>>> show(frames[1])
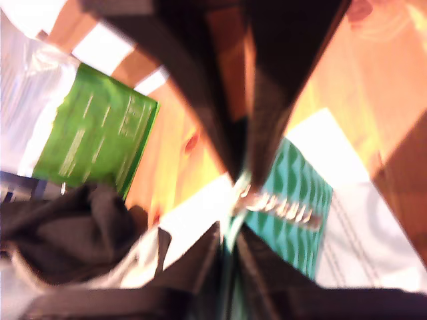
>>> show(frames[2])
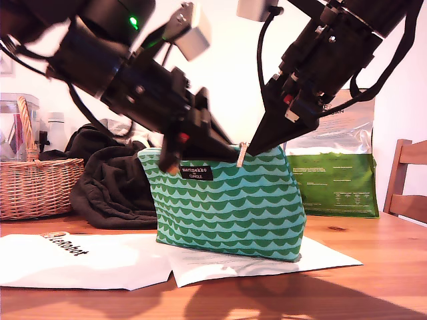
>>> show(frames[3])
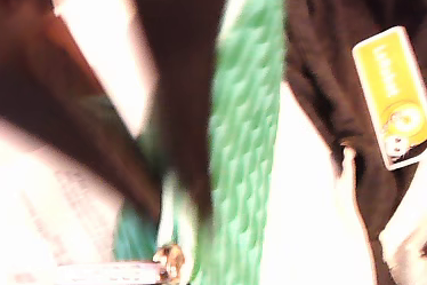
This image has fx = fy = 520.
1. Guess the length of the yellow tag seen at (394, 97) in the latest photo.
I make the yellow tag seen at (394, 97) in the latest photo about 10.0 centimeters.
